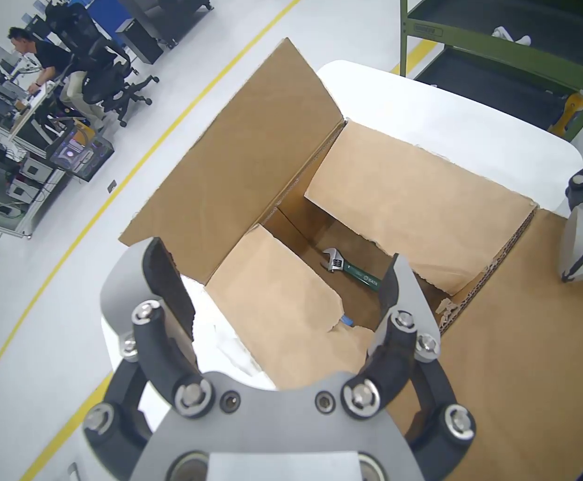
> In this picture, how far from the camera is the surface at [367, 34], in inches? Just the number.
59.4
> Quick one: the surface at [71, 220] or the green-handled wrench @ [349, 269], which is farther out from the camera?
surface at [71, 220]
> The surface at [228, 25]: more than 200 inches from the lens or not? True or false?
false
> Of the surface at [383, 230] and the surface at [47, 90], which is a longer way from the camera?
surface at [47, 90]
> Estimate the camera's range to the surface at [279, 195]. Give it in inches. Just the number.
12.1
